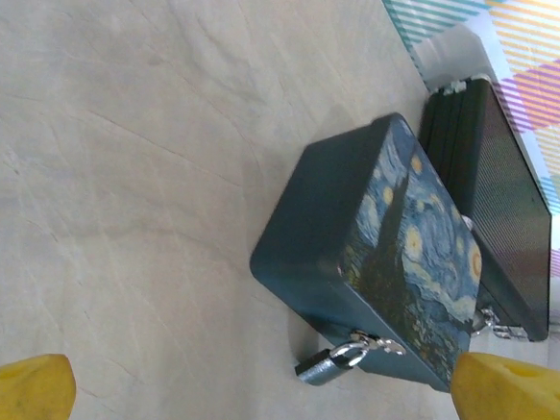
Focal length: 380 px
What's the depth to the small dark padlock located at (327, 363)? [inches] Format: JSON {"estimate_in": 9.9}
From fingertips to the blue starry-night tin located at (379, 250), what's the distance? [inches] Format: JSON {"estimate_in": 5.6}
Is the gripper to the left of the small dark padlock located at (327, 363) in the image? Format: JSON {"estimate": true}
